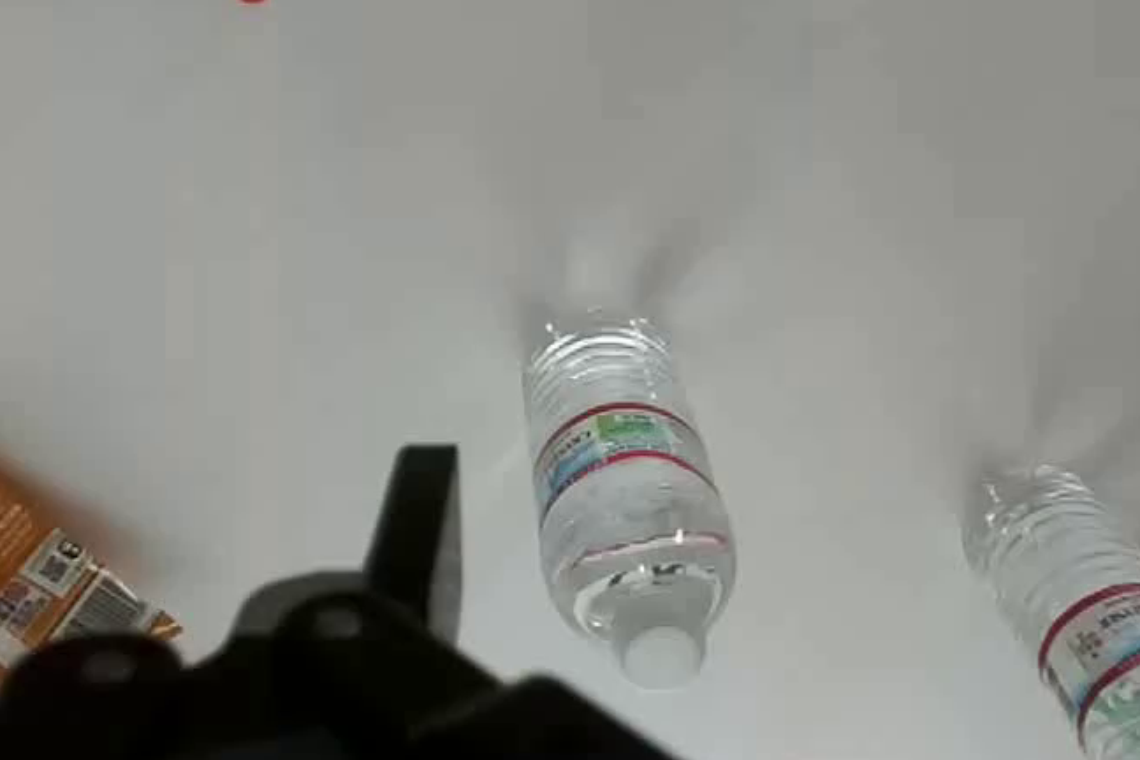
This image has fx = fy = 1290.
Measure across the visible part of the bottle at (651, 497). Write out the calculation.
True size ≈ 6.2 cm
Edge pixels: (539, 509), (716, 491)
Size in pixels = √((716 - 539)² + (509 - 491)²) = 178 px
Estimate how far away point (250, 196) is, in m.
0.51
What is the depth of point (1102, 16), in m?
0.50
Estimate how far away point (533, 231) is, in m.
0.52
